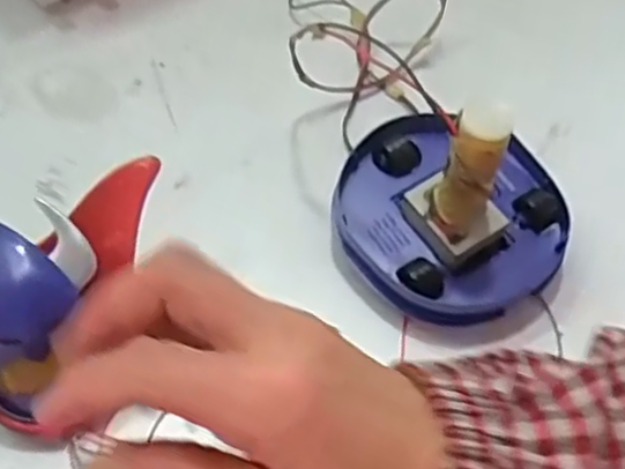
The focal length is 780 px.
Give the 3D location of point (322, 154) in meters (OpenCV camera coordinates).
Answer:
(0.006, -0.043, 0.421)

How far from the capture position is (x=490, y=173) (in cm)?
32.2

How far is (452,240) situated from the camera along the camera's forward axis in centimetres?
35.8

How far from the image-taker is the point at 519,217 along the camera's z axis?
37.7cm

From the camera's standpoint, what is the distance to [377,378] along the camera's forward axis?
0.793 feet

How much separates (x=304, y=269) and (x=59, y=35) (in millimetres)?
223

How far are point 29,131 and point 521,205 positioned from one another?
0.870 ft

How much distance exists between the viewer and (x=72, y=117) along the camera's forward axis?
43.8 cm

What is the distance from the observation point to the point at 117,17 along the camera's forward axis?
0.486 m

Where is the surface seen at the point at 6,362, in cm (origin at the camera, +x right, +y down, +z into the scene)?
(-12.0, 5.0, 31.0)

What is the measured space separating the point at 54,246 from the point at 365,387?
0.151 metres

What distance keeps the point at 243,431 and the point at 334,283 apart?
6.61 inches

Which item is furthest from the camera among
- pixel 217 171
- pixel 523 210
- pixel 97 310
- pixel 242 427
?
pixel 217 171

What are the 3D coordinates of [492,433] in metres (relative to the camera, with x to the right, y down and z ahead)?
(0.056, 0.062, 0.242)

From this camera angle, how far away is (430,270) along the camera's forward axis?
1.150ft

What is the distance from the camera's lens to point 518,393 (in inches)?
10.06

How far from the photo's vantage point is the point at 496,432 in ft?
0.797

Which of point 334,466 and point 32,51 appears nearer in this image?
point 334,466

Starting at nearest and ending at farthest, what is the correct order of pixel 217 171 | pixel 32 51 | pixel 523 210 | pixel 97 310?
1. pixel 97 310
2. pixel 523 210
3. pixel 217 171
4. pixel 32 51

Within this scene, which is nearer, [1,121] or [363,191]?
[363,191]

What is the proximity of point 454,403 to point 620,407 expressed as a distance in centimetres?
6.0

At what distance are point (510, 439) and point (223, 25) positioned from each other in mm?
332

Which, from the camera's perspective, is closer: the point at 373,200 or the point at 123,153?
the point at 373,200
